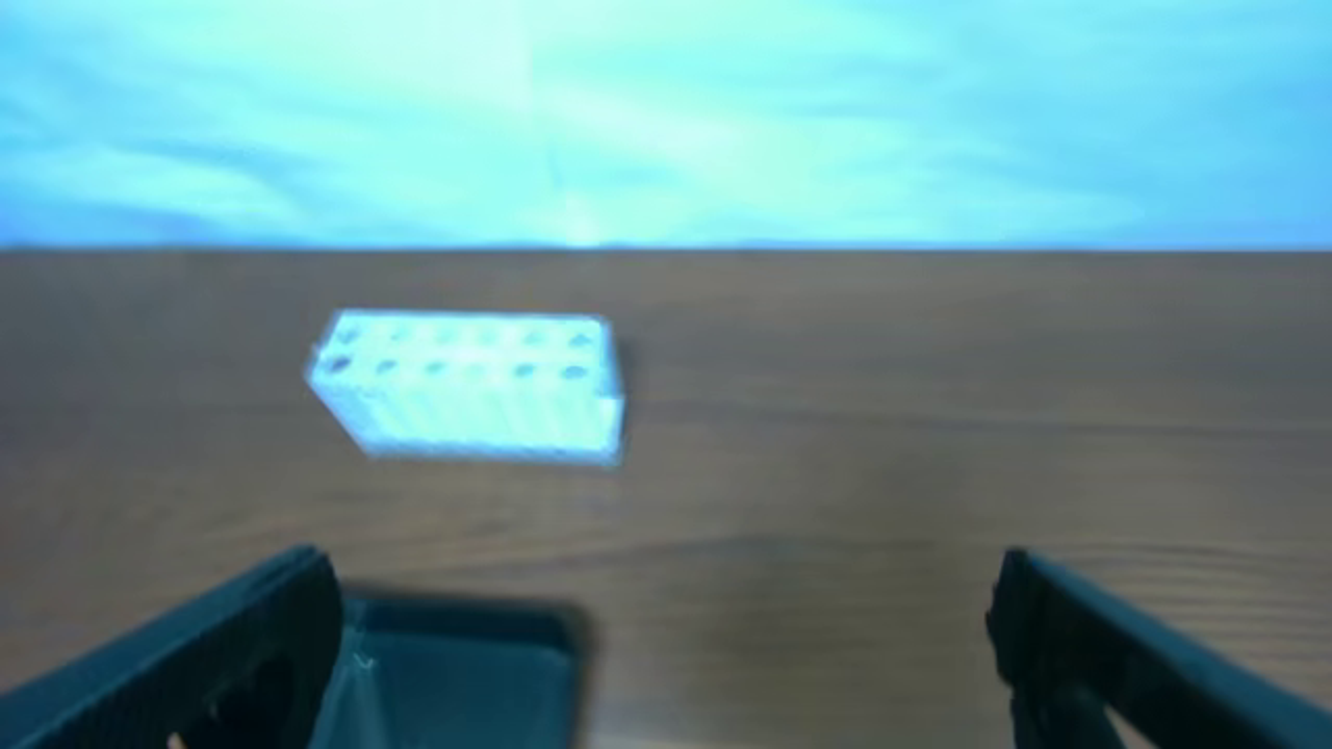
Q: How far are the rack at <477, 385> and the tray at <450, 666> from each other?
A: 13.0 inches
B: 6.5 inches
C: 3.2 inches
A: B: 6.5 inches
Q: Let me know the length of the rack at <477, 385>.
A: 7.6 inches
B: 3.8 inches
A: A: 7.6 inches
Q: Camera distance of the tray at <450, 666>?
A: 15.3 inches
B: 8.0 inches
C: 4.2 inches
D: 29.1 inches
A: A: 15.3 inches
